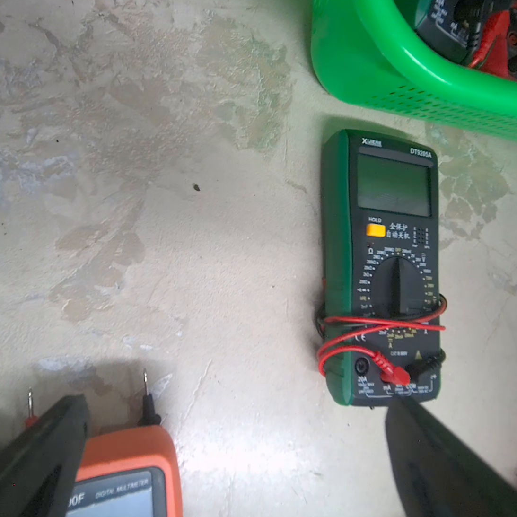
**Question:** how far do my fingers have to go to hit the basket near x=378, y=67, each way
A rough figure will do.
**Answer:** 0.08 m right; 0.09 m up; 0.13 m forward

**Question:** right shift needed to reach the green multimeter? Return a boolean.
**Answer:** True

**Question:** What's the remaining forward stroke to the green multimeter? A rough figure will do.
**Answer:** 0.14 m

